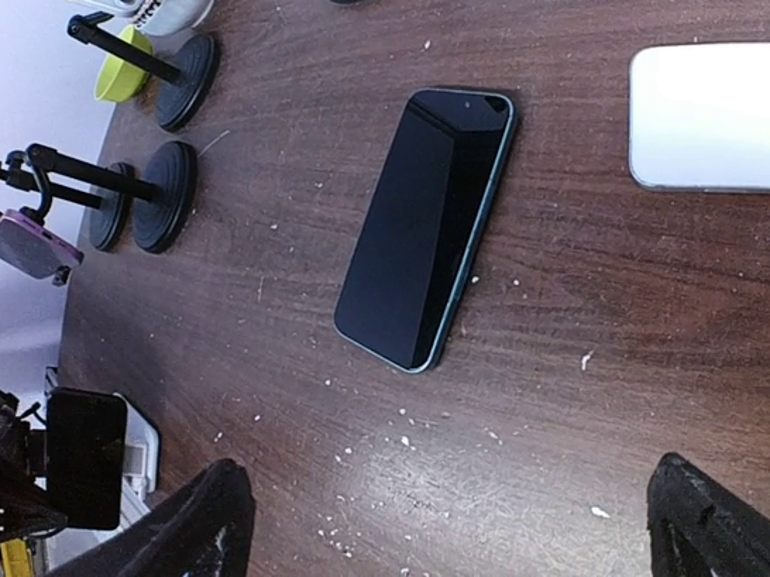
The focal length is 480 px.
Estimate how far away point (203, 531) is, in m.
0.071
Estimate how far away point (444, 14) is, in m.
0.283
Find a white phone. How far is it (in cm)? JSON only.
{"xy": [755, 119], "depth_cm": 17.0}
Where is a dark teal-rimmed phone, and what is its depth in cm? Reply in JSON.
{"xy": [426, 225], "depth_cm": 24.4}
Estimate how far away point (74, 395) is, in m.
0.291
